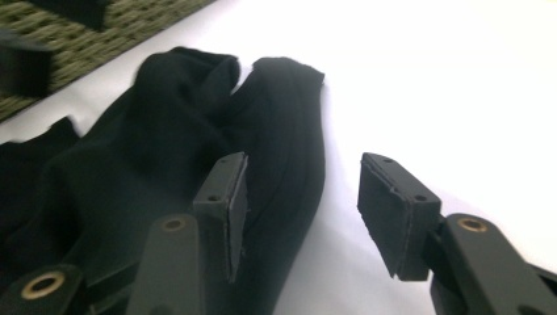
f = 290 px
| distance from camera to the cloth at x=163, y=151 | 6.4 in |
| closer to viewer point x=37, y=114 vs point x=126, y=183 | point x=126, y=183 |
| straight-line distance point x=49, y=148 to the cloth at x=163, y=151 | 3.6 in |
| point x=89, y=122 range from camera | 8.7 in |
| point x=384, y=143 camera range | 6.7 in |
